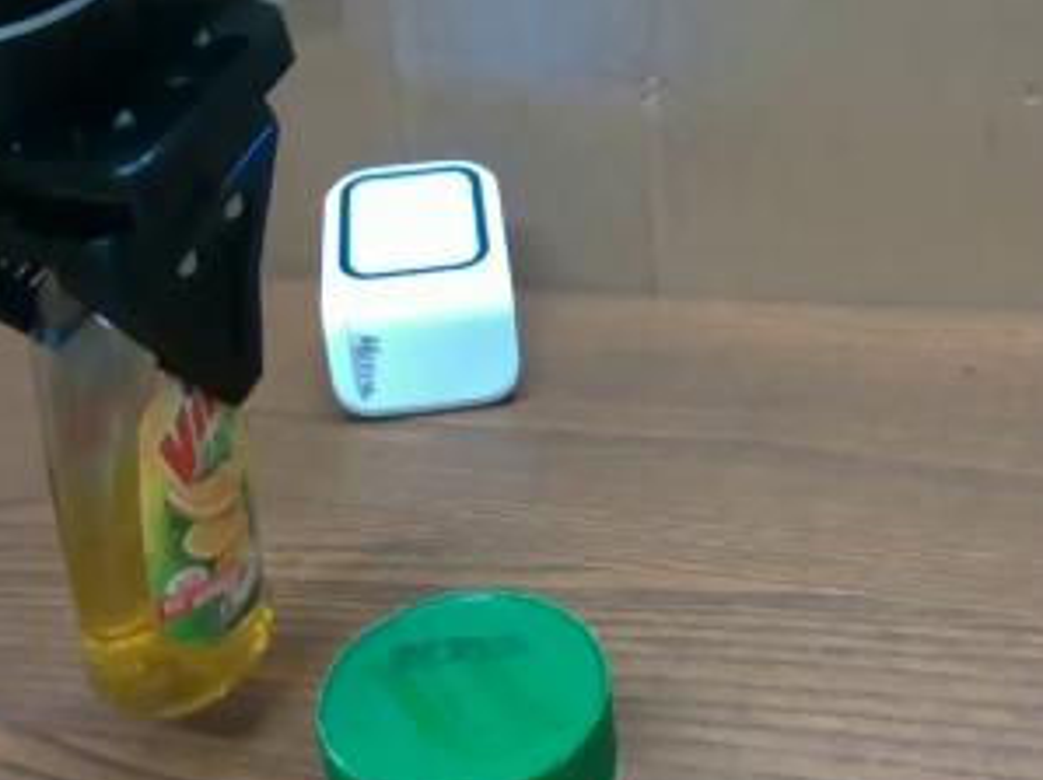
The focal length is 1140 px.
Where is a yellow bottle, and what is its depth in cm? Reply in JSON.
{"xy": [145, 442], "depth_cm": 29.2}
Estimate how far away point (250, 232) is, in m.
0.29
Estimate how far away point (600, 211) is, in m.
0.65
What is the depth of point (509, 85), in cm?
63.6
